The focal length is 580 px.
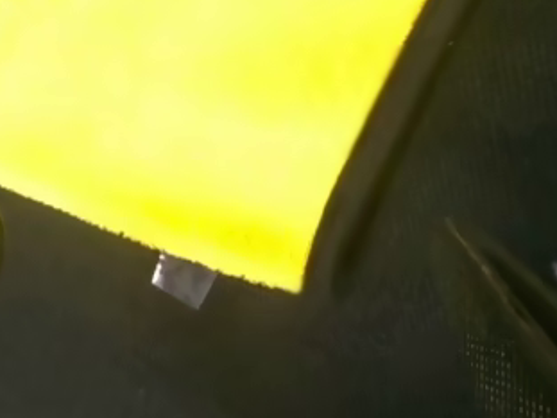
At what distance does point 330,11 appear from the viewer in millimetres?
149

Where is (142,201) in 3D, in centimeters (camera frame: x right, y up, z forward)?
(-3.8, 0.2, 16.1)

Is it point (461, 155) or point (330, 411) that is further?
point (330, 411)

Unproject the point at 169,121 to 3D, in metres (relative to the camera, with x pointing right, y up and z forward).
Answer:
(-0.030, 0.024, 0.156)

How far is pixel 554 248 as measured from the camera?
0.536ft

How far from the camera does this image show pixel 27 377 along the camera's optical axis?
19.2cm

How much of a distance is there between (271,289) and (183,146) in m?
0.05

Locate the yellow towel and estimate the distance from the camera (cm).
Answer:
(99, 76), 15.5 cm

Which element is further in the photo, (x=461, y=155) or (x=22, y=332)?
(x=22, y=332)

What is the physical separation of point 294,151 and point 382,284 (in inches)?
1.82

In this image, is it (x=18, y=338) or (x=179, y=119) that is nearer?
(x=179, y=119)

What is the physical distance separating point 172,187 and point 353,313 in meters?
0.06

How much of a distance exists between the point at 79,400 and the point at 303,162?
11.5 cm

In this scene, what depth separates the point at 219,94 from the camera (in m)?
0.15

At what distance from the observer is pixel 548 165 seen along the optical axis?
0.16 meters

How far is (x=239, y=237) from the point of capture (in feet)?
0.53

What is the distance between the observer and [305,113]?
154mm

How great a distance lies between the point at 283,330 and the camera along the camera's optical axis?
177mm
